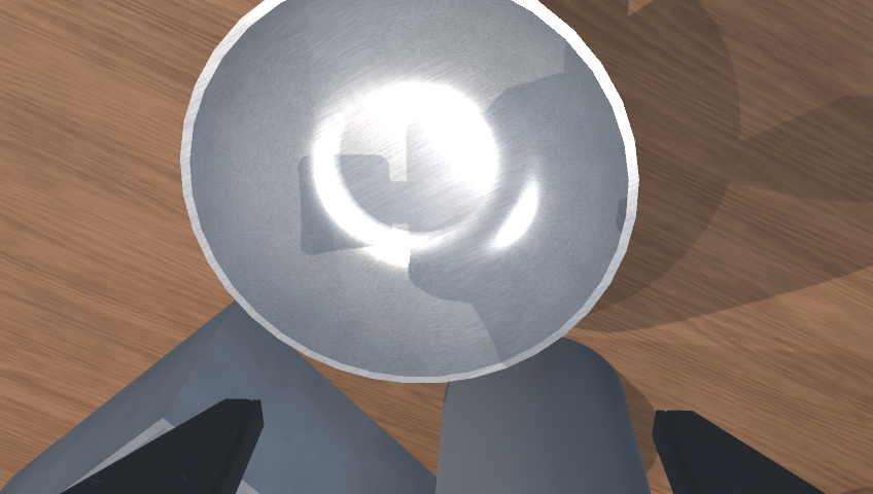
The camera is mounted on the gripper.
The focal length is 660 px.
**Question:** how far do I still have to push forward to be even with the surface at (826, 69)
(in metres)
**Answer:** 0.119 metres.

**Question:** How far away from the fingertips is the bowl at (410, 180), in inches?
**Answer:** 4.9 inches.

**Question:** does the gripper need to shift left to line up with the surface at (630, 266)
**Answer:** No.

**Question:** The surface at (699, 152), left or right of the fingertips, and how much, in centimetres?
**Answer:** 8.4 centimetres to the right.

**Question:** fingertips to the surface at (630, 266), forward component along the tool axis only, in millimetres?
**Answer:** 126 millimetres.

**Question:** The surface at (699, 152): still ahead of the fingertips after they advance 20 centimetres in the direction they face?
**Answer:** No.

